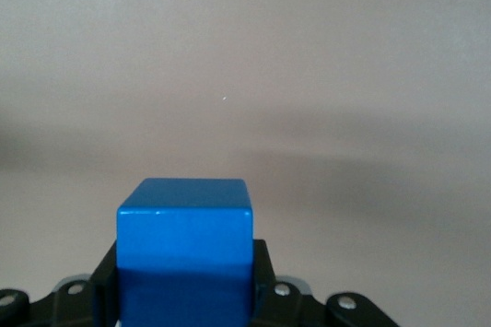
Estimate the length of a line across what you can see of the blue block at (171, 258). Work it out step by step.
Physical size ~ 5.0 cm
Edges: (117, 258), (252, 258)
Size in pixels = 252 - 117 = 135 px
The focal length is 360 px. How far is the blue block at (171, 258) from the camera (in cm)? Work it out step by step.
Depth = focal length * physical size / size in pixels = 360 * 5.0 / 135 = 13.3 cm
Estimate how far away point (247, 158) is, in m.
0.41
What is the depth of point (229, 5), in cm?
38.0
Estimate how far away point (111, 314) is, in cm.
12.5
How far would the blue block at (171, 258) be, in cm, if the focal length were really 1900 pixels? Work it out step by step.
Depth = focal length * physical size / size in pixels = 1900 * 5.0 / 135 = 70.4 cm
